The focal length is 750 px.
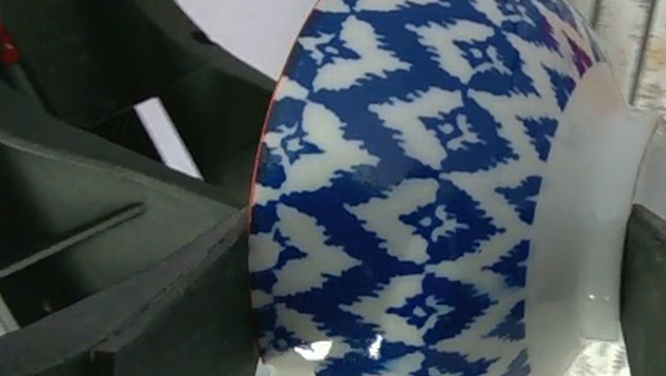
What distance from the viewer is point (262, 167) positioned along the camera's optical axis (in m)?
0.13

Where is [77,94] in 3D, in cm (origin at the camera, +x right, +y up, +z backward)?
(-8.3, 3.2, -26.1)

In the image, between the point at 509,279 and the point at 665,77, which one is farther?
the point at 665,77

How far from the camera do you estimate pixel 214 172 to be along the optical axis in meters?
0.28

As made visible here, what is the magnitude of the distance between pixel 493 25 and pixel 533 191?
3.0cm

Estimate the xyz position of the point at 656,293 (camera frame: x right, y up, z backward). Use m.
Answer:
(0.046, -0.015, -0.103)

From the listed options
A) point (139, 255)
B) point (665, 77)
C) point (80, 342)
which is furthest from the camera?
point (665, 77)

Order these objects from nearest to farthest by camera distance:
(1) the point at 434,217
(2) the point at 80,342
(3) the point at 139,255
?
(2) the point at 80,342, (1) the point at 434,217, (3) the point at 139,255

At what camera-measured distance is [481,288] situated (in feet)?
0.40

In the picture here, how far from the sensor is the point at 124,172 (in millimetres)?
206

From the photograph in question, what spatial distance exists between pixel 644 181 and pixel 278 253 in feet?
0.22

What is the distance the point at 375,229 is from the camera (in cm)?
12.1

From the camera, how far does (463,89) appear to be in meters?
0.12

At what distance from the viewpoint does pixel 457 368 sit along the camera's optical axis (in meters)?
0.12

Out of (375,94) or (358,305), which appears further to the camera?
(375,94)

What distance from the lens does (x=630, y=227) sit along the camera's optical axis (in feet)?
0.44

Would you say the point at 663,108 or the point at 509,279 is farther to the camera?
the point at 663,108

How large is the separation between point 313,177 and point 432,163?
0.02 m

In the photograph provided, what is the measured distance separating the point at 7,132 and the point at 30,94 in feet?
0.16

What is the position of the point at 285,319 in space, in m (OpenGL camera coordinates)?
(-0.005, -0.015, -0.091)

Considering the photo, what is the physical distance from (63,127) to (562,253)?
0.479ft

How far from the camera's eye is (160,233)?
20.8 centimetres
